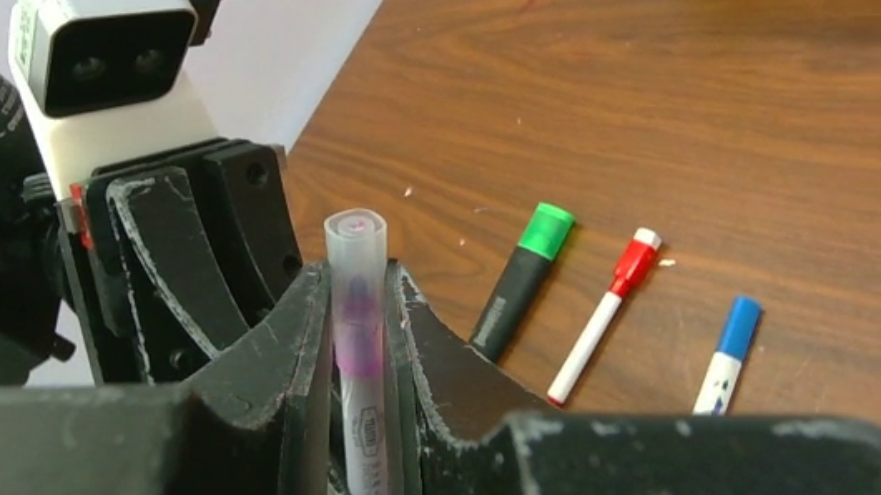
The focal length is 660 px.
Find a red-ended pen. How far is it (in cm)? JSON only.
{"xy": [639, 254], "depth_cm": 35.9}
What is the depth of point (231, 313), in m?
0.193
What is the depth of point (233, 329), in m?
0.191
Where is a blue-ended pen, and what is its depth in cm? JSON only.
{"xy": [712, 401], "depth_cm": 30.2}
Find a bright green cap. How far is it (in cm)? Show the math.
Position in the image: (551, 225)
Edges: (536, 253), (558, 208)
Span in the image = √((558 - 536)² + (253 - 208)²) = 50 px
True span ≈ 3.1 cm
Distance = focal length · true span / span in the image = 660 · 3.1 / 50 = 40.9 cm
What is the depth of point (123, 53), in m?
0.183
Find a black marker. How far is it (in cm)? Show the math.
Position in the image: (532, 259)
Edges: (502, 272), (539, 291)
Span in the image = √((539 - 502)² + (291 - 272)²) = 42 px
True span ≈ 2.5 cm
Distance = focal length · true span / span in the image = 660 · 2.5 / 42 = 39.3 cm
